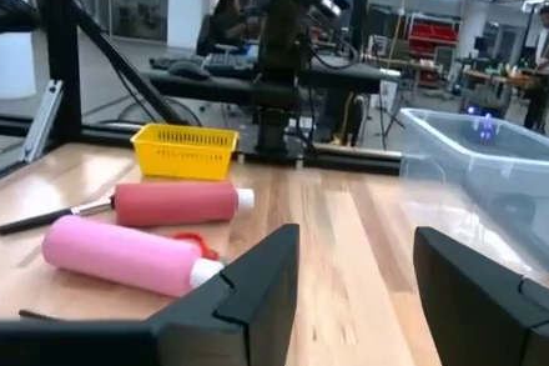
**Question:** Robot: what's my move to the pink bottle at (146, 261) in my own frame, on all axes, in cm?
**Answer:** 16.5 centimetres to the left / 14.3 centimetres down / 20.9 centimetres forward

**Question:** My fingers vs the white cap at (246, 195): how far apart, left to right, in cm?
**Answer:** 10.8 centimetres to the left

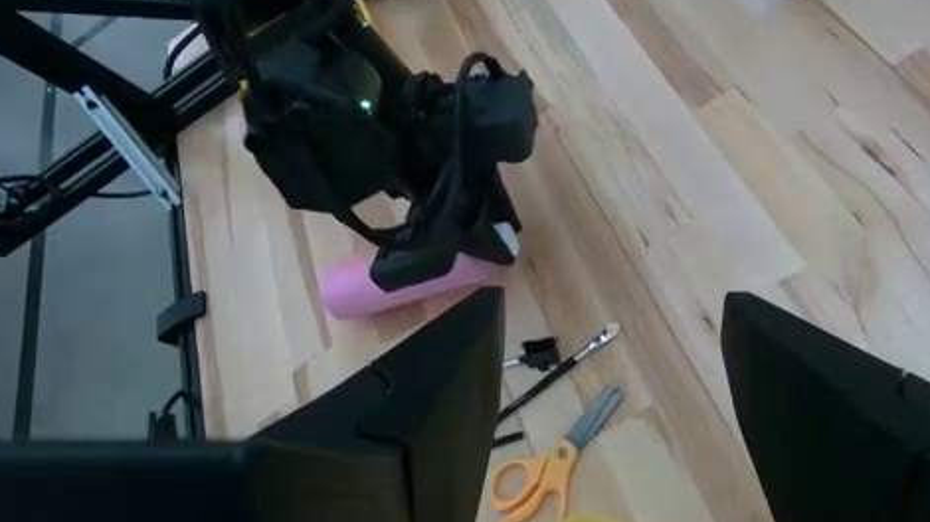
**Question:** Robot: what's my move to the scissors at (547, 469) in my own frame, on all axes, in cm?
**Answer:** 1.7 centimetres to the left / 25.6 centimetres down / 24.0 centimetres forward

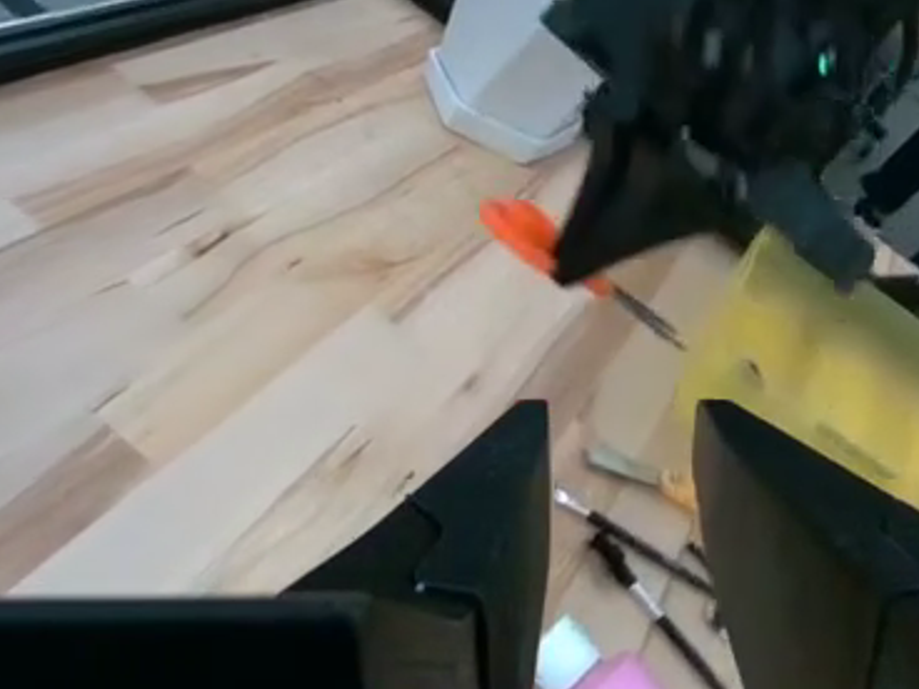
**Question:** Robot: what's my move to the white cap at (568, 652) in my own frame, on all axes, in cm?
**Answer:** 0.7 centimetres to the left / 19.5 centimetres down / 16.6 centimetres forward

